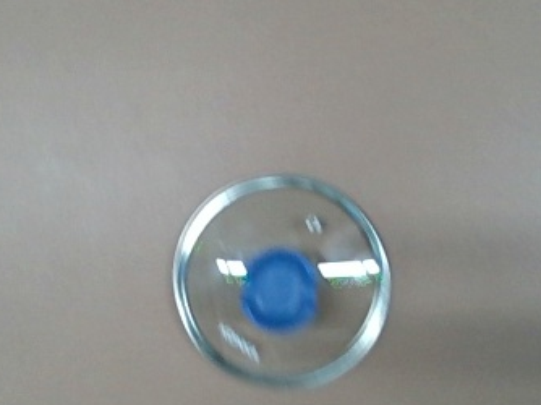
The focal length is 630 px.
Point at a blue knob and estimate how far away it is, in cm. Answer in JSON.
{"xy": [277, 298], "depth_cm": 45.5}
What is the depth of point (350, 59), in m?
0.51
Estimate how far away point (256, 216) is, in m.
0.51
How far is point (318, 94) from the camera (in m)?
0.51
